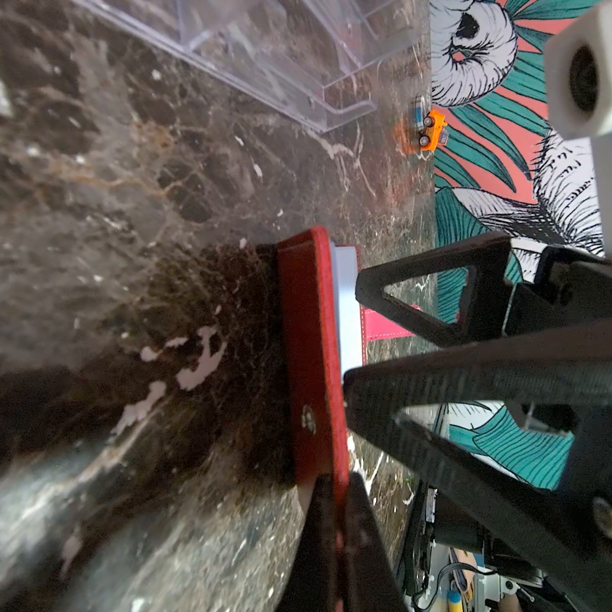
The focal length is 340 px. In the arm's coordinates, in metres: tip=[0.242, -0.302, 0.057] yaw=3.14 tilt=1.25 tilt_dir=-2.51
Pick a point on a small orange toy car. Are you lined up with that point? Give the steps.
Small orange toy car: pixel (435, 124)
Going straight down, the gripper lands at: (340, 491)
Error right in the image ≈ 0.332 m
Error up in the image ≈ 0.299 m
Image right, in the arm's axes = (cos(yaw), sin(yaw)) = (cos(3.14), sin(3.14)) = (-1.000, 0.002)
Image up, in the arm's axes = (-sin(yaw), cos(yaw)) = (-0.002, -1.000)
Move = error right × image right + error up × image up = 0.332 × (-1.000, 0.002) + 0.299 × (-0.002, -1.000) = (-0.333, -0.298) m
New position = tip + move = (0.242, -0.302) + (-0.333, -0.298) = (-0.091, -0.600) m
Length of the move = √((-0.333)² + (-0.298)²) = 0.447 m
Lined up (within 0.02 m)? 0.447 ≥ 0.02, so no
